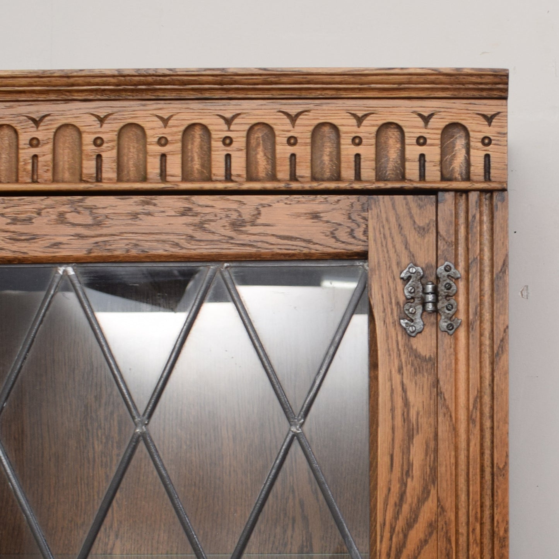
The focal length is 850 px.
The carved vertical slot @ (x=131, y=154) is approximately 2.5 cm in width.
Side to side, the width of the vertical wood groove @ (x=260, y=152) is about 2.4 cm.
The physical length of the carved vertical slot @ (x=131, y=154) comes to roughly 5.0 cm.
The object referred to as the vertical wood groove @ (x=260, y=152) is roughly 4.8 cm long.
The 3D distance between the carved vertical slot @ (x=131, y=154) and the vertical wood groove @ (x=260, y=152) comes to 10.9 cm.
